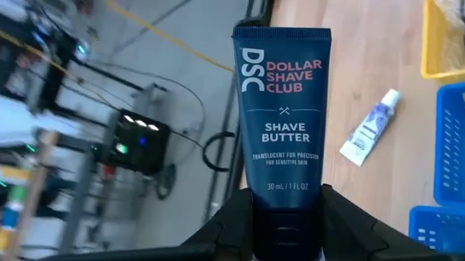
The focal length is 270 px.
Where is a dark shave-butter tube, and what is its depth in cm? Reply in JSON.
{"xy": [282, 122], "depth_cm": 10.5}
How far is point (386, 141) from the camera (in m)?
0.326
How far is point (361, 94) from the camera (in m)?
0.366
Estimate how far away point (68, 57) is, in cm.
229.6
